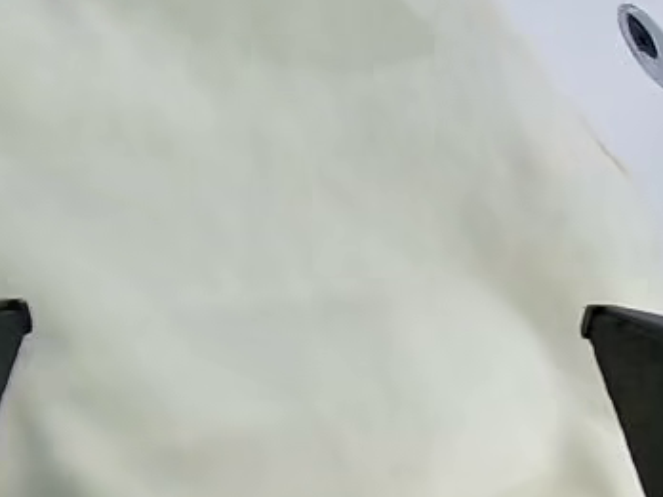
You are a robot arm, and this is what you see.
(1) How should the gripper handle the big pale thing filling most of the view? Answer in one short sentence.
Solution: It looks like soft material, so pinch a fold of it gently and lift slowly to avoid snagging.
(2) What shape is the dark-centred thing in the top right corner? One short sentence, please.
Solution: It looks like an oval ring with a dark middle, partly cut off by the photo's edge.
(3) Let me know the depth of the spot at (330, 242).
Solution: around 13.9cm
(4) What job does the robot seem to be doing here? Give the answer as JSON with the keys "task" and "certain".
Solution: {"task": "approaching or handling a pale, cloth-like item", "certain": false}
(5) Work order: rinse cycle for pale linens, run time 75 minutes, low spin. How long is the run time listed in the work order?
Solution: 75 minutes
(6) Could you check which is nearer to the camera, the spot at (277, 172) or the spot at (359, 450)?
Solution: the spot at (359, 450)
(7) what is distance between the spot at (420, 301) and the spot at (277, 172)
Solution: around 4.9cm
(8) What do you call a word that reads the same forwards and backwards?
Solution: A palindrome
